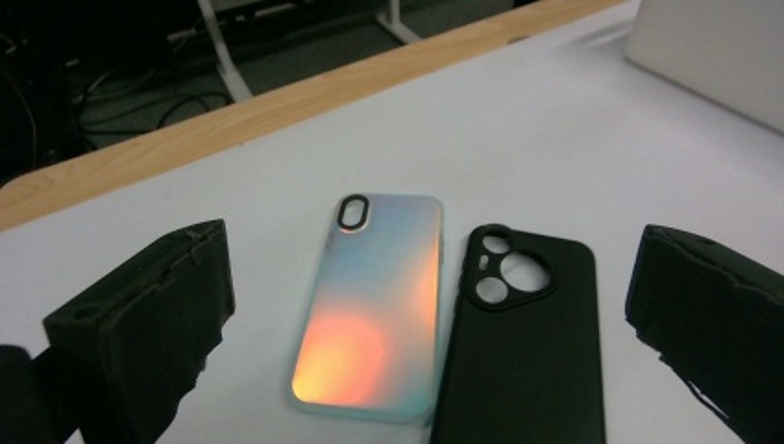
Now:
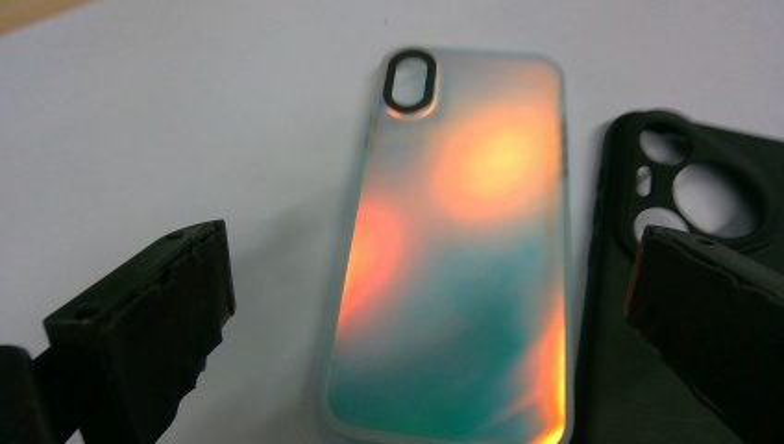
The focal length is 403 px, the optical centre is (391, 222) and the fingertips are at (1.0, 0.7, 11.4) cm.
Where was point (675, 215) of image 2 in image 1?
[501, 280]
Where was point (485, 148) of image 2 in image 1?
[394, 249]
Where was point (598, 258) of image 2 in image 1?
[458, 307]
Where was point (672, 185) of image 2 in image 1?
[500, 264]
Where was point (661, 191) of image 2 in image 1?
[493, 267]
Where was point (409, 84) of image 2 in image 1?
[353, 213]
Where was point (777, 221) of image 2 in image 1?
[559, 282]
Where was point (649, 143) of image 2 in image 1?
[488, 242]
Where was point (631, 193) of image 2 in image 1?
[475, 269]
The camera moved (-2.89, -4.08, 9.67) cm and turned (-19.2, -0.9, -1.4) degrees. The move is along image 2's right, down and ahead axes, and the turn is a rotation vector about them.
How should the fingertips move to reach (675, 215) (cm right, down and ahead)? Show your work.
Match in image 1: (501, 280)
Lens distortion: small
Corrected for the turn = (501, 280) rotated by (19.2, 0.9, 1.4) degrees = (509, 146)
Disparity in x = 509 - 675 = -166 px
Pixels from centre = 509 - 391 = 118 px
Depth = (focal length * move right - pixels from centre * move ahead) / disparity = (403 * (-2.89) - 118 * 9.67) / (-166) = (-1164.67 - 1141.06) / (-166) = -2305.73 / (-166) = 13.9 cm
Right of the camera = (x - centre x) * depth / focal length = (675 - 391) * 13.9 / 403 = 9.8 cm
Down from the camera = (y - centre y) * depth / focal length = (215 - 222) * 13.9 / 403 = -0.2 cm
From the fingertips = (right, down, depth) - fingertips = (9.8, -0.2, 13.9) - (1.0, 0.7, 11.4) = (8.8, -0.9, 2.5) cm
Between the fingers? no
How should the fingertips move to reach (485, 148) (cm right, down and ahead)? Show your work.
Match in image 1: (394, 249)
Lens distortion: small
Corrected for the turn = (394, 249) rotated by (19.2, 0.9, 1.4) degrees = (402, 111)
Disparity in x = 402 - 485 = -83 px
Pixels from centre = 402 - 391 = 11 px
Depth = (focal length * move right - pixels from centre * move ahead) / disparity = (403 * (-2.89) - 11 * 9.67) / (-83) = (-1164.67 - 106.37) / (-83) = -1271.04 / (-83) = 15.3 cm
Right of the camera = (x - centre x) * depth / focal length = (485 - 391) * 15.3 / 403 = 3.6 cm
Down from the camera = (y - centre y) * depth / focal length = (148 - 222) * 15.3 / 403 = -2.8 cm
From the fingertips = (right, down, depth) - fingertips = (3.6, -2.8, 15.3) - (1.0, 0.7, 11.4) = (2.6, -3.5, 3.9) cm
Between the fingers? no
